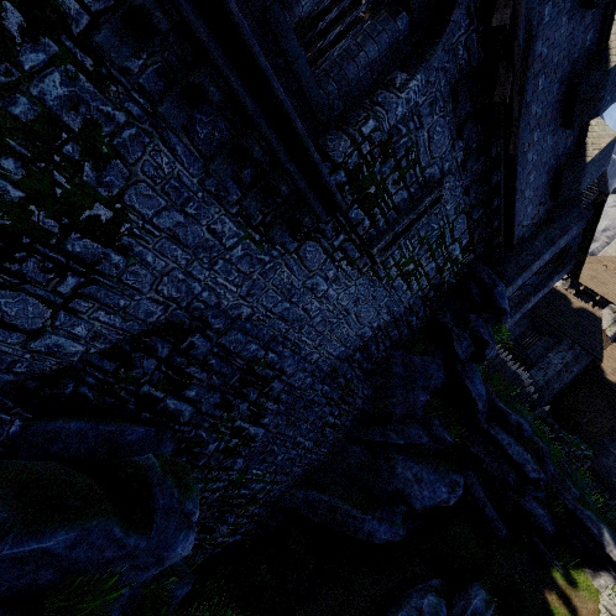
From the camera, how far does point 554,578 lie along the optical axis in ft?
58.8

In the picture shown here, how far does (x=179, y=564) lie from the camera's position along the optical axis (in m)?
10.3

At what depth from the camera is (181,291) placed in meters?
6.79

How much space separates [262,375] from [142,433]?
9.14ft

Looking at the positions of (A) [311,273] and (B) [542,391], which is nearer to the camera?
(A) [311,273]

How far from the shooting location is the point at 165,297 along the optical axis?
668 centimetres

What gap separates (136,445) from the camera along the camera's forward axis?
25.1ft

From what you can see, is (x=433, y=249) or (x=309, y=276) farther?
(x=433, y=249)

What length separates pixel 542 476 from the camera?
16.4 metres

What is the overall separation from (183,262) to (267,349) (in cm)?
343

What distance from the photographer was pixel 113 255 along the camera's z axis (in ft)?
18.5

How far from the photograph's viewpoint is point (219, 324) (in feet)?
25.3

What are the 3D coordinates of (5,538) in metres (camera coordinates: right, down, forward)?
(-3.63, 2.75, 4.88)

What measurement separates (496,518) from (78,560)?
54.7 feet

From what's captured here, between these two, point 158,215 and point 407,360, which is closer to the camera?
point 158,215

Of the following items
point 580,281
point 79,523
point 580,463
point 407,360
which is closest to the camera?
point 79,523

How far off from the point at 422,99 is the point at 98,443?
8.41 metres

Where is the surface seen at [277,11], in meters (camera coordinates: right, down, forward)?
(-0.40, -3.89, 4.99)

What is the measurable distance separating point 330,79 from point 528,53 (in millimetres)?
3690

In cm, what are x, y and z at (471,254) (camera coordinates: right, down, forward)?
(521, -174, 1255)

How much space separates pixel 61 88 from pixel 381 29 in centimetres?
486

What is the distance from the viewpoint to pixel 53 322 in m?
5.81

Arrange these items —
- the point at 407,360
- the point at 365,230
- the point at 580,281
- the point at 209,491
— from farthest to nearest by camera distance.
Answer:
the point at 580,281, the point at 407,360, the point at 209,491, the point at 365,230
